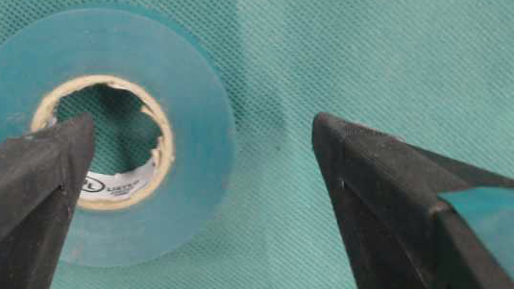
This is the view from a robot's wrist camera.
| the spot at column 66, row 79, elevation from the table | 0.6 inches |
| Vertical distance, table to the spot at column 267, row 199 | 0.0 inches |
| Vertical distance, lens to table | 6.7 inches |
